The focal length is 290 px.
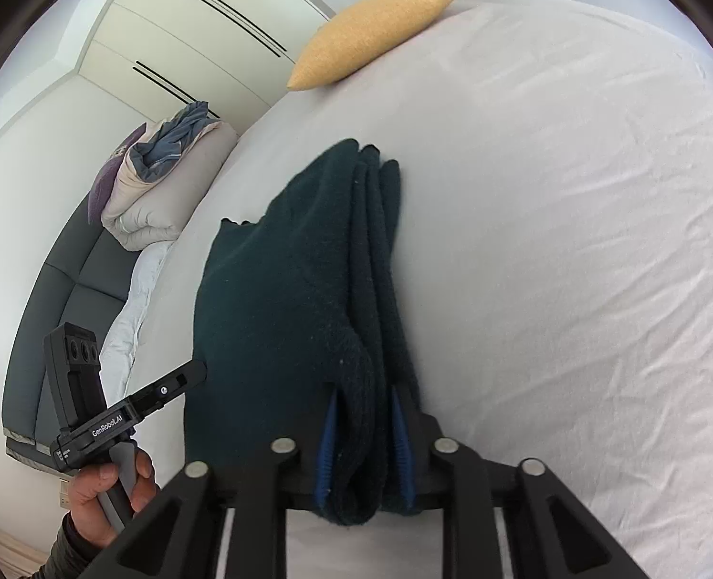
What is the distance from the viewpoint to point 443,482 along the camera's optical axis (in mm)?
61

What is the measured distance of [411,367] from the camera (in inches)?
4.93

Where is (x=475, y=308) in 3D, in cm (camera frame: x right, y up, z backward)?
(5.2, -0.8, -12.1)

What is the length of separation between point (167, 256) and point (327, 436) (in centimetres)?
126.2

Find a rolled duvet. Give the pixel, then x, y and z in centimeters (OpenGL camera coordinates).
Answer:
(162, 185), at (-79.7, 44.5, -96.2)

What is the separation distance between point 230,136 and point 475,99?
55.54 inches

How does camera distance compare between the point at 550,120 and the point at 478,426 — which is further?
the point at 550,120

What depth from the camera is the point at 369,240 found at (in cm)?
16.8

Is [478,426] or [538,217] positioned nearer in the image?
[478,426]

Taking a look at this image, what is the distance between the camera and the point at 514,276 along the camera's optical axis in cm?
11.5

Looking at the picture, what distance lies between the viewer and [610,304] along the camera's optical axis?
0.265 ft

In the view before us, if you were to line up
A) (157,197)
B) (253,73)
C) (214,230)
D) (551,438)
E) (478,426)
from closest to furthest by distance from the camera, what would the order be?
(551,438) < (478,426) < (214,230) < (157,197) < (253,73)

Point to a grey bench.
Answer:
[76, 280]

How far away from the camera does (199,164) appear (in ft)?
3.552

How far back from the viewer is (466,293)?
12.8 centimetres

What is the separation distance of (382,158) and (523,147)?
0.416ft

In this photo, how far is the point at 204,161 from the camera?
43.65 inches

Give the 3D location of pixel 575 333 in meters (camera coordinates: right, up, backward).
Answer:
(0.082, -0.015, -0.087)

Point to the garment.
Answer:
[277, 309]

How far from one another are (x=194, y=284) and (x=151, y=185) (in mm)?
808
